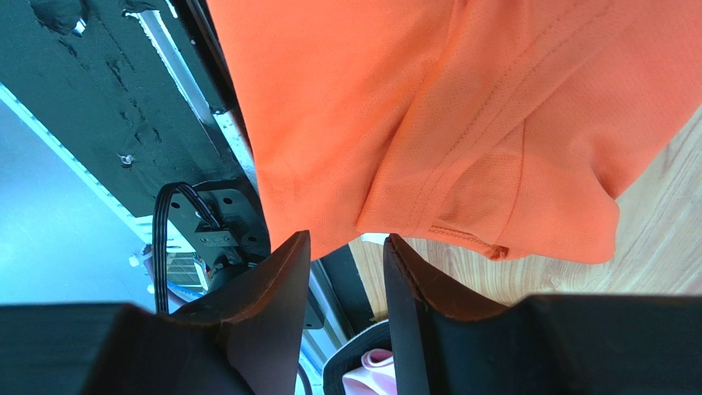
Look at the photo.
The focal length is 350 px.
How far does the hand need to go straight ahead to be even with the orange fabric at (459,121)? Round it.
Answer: 2 inches
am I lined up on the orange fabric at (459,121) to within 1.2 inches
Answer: No
